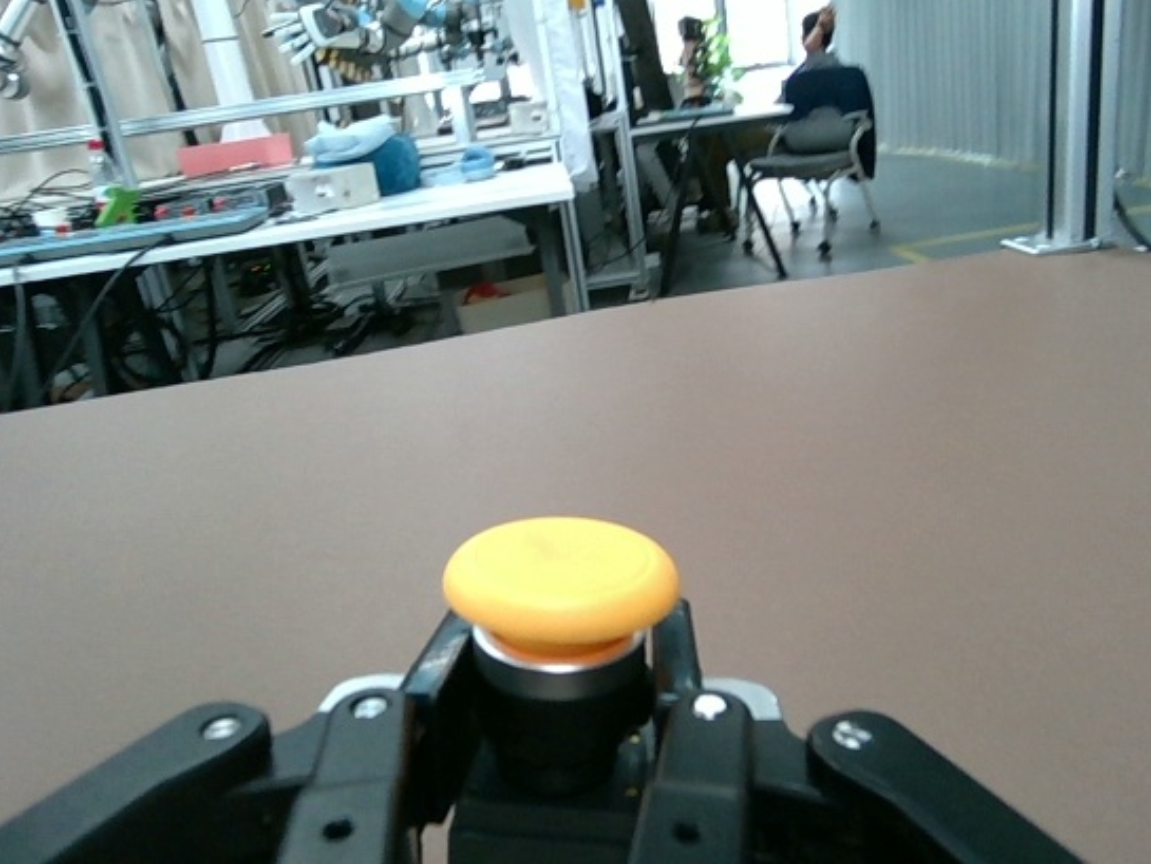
How far into the scene is the tiny orange-capped push-button near [562, 590], counting from the camera in cm? Just the number.
Answer:
12.1
How wide must the gripper open to fit around the tiny orange-capped push-button near [562, 590] in cm? Just the number.
Answer:
3.6
